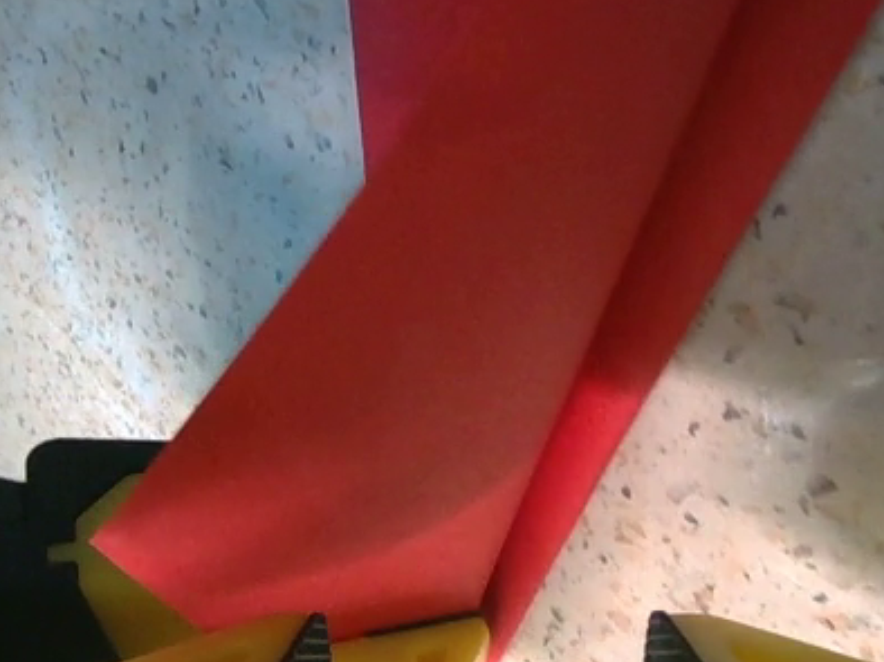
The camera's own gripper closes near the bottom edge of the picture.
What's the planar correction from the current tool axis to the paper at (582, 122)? 0.9 centimeters to the right and 5.2 centimeters up
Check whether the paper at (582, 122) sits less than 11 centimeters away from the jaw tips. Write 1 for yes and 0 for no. 1
